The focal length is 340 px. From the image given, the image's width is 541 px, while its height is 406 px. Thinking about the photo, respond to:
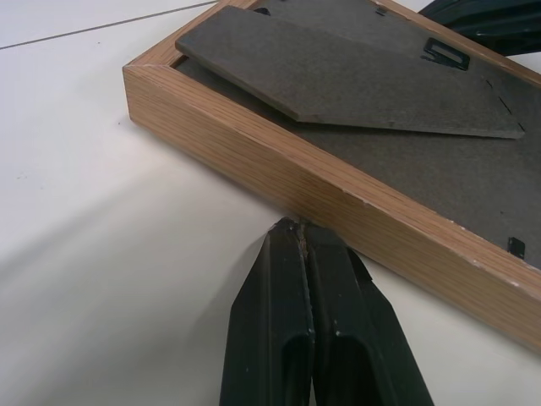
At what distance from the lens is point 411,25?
165mm

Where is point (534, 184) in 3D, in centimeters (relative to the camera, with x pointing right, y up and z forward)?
(9.1, 0.7, 11.3)

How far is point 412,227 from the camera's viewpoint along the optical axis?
0.085 m

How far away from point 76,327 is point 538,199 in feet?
0.476

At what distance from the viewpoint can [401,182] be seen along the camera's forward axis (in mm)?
96

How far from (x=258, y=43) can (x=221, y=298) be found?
0.079 metres

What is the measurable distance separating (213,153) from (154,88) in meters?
0.024

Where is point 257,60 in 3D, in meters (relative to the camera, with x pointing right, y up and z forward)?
(-0.004, 0.044, 0.100)

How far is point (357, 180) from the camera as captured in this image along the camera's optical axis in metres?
0.089

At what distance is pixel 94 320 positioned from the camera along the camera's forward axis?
8.6 cm

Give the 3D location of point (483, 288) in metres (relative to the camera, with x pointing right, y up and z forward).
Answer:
(0.057, -0.023, 0.088)

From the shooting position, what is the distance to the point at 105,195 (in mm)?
103

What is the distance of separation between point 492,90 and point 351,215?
0.098 metres

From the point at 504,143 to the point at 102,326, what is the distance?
0.146 metres

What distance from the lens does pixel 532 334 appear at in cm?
9.1

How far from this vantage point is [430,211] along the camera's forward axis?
92 mm

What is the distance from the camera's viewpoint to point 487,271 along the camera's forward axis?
85mm

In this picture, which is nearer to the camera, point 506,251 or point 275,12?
point 506,251

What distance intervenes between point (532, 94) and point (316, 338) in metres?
0.166

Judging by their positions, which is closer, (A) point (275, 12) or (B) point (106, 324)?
(B) point (106, 324)
